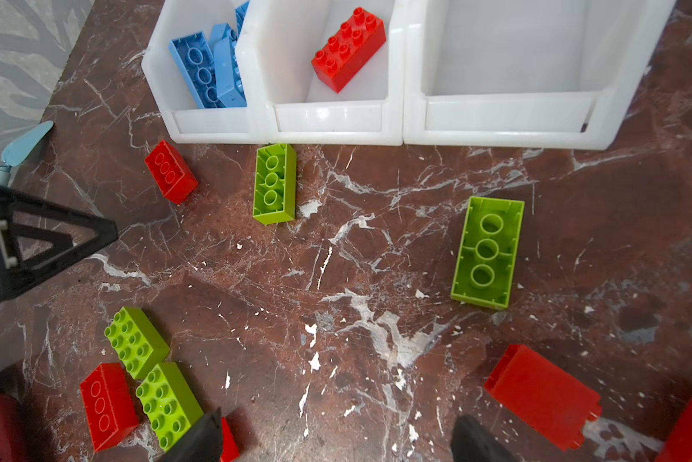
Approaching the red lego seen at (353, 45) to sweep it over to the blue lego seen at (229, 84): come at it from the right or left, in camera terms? Right.
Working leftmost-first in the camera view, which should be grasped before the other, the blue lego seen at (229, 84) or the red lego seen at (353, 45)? The blue lego.
